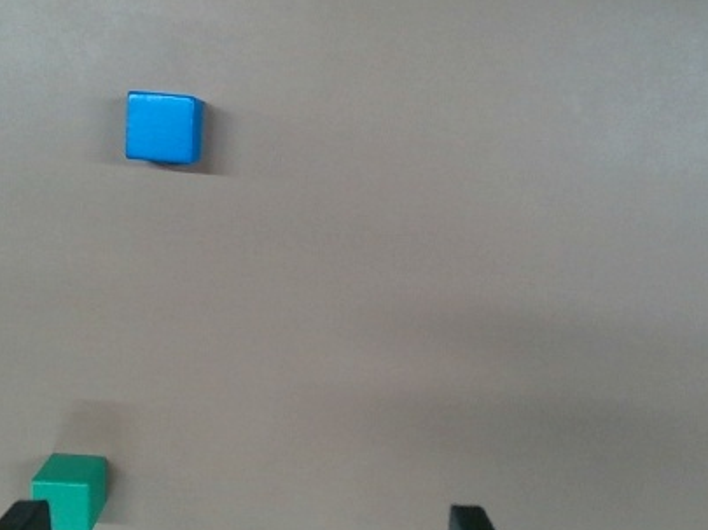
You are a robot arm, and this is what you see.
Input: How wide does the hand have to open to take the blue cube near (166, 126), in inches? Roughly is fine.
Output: About 2 inches, judging by the image.
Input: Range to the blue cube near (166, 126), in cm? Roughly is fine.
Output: I'd say 50 centimetres.
